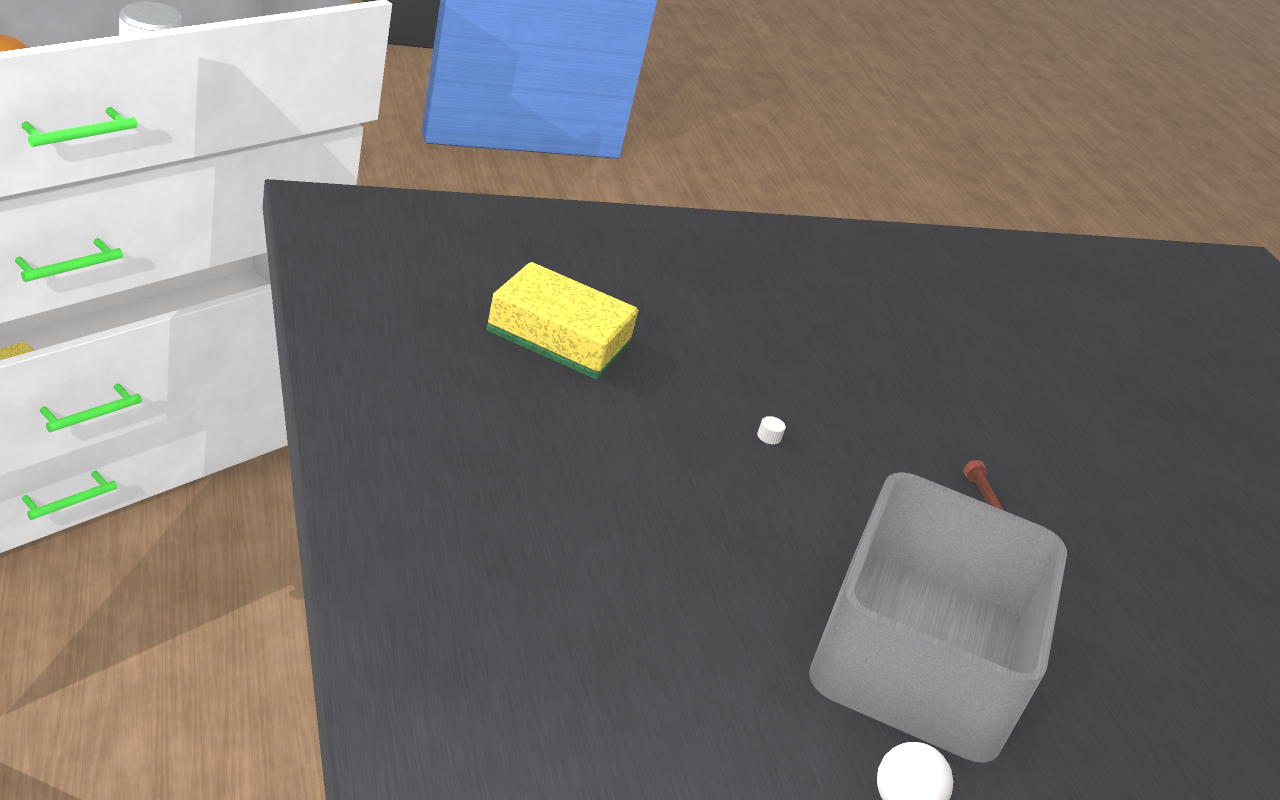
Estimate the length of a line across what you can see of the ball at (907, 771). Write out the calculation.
Physical size ≈ 3.7 cm
Endpoints: (878, 771), (950, 771)
Size in the image = 950 − 878 = 72 px
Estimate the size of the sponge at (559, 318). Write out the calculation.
Physical size ≈ 10.2 cm
Endpoints: (496, 291), (626, 347)
Size in the image = √((626 − 496)² + (347 − 291)²) = 142 px
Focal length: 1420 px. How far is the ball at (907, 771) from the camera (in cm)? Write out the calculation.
Distance = focal length × physical size / size in the image = 1420 × 3.7 / 72 = 73.0 cm
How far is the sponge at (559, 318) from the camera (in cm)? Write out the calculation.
Distance = focal length × physical size / size in the image = 1420 × 10.2 / 142 = 102.0 cm
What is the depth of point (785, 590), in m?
0.880
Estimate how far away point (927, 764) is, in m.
0.737
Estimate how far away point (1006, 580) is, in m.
0.899
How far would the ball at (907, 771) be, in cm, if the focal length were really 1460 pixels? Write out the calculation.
Distance = focal length × physical size / size in the image = 1460 × 3.7 / 72 = 75.0 cm
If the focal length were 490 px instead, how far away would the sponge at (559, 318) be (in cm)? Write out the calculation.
Distance = focal length × physical size / size in the image = 490 × 10.2 / 142 = 35.2 cm
